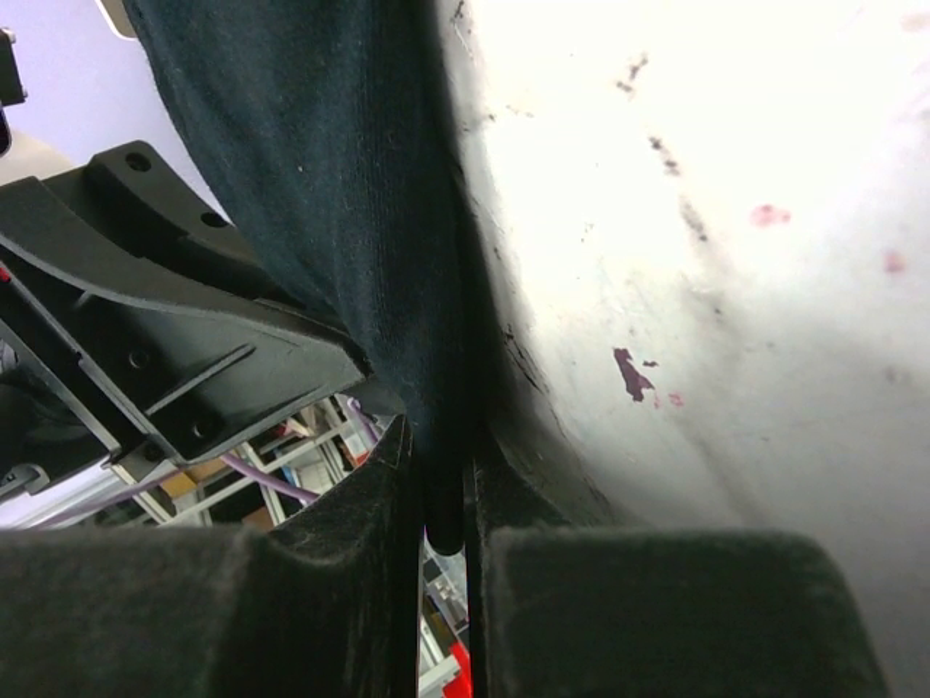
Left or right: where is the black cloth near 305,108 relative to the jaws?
left

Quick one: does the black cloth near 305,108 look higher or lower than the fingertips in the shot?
higher

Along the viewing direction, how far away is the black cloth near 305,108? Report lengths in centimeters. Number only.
8.5

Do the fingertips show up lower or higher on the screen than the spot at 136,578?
higher

